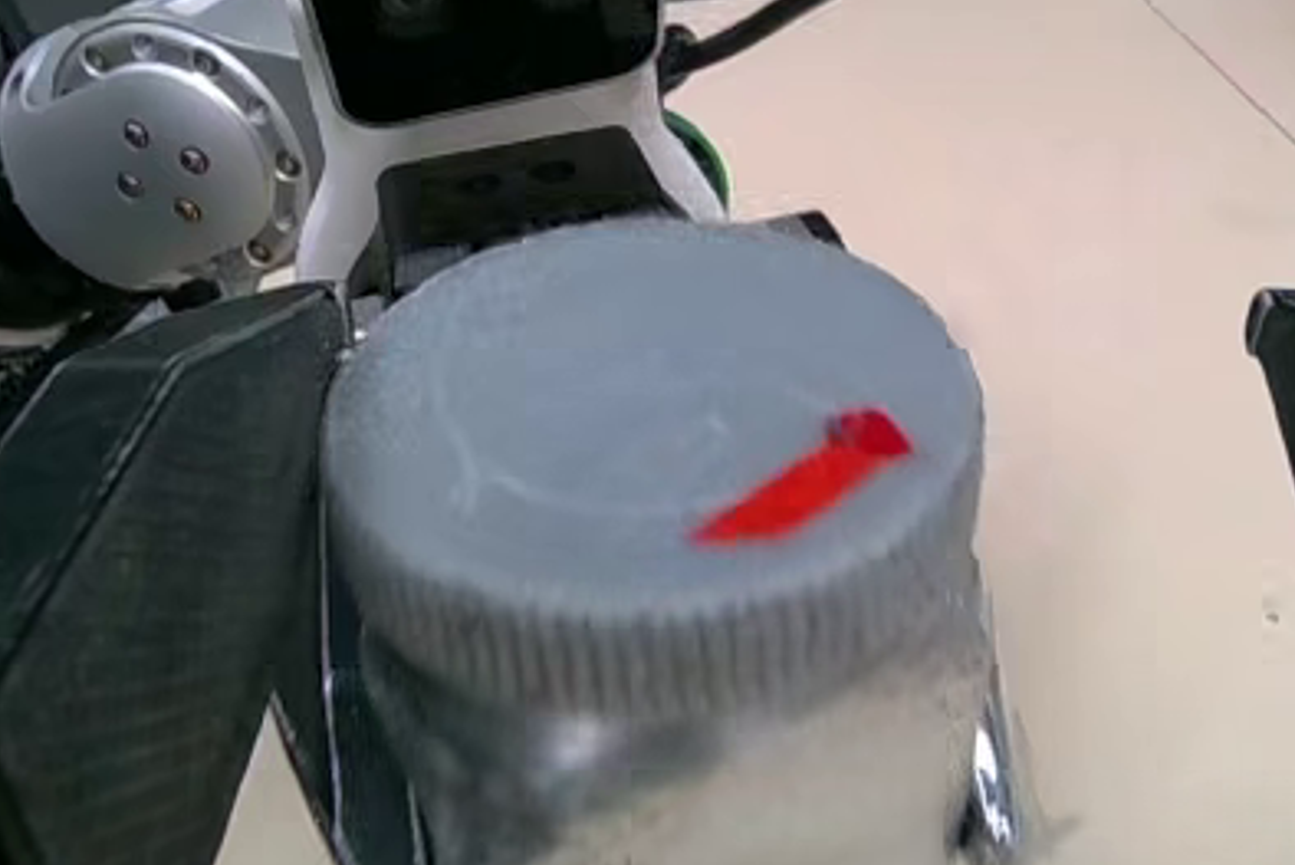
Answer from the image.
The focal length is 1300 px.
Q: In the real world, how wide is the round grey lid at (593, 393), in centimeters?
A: About 4.3 centimeters
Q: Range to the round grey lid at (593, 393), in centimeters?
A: About 9.0 centimeters
